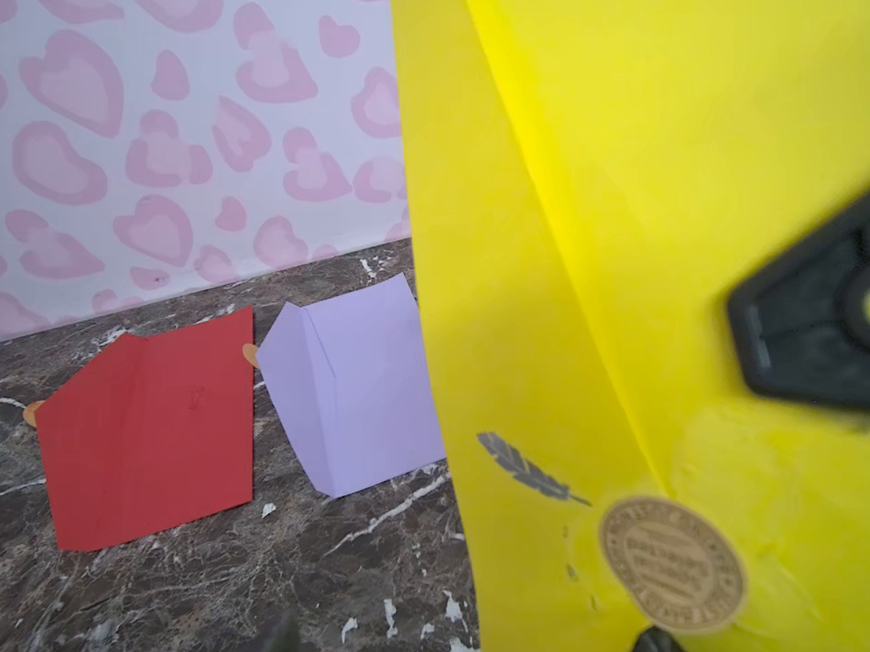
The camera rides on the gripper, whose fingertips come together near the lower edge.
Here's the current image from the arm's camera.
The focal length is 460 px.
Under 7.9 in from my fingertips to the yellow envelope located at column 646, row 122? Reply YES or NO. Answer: YES
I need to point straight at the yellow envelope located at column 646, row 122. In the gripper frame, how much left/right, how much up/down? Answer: right 1.2 in, up 3.5 in
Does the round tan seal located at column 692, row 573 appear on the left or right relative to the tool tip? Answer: right
